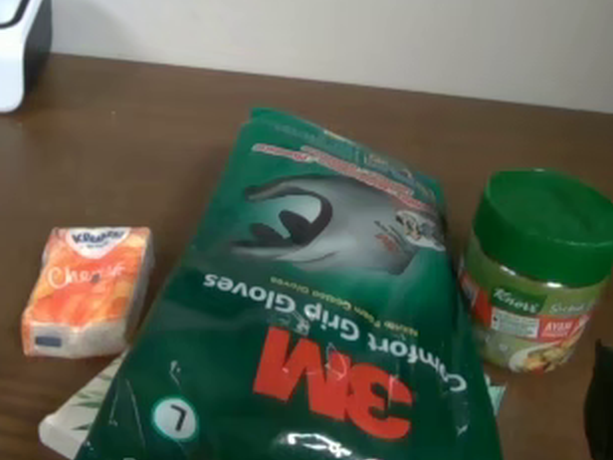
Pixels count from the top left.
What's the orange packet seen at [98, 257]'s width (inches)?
2.1 inches
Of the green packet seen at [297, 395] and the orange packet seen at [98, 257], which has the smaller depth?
The green packet
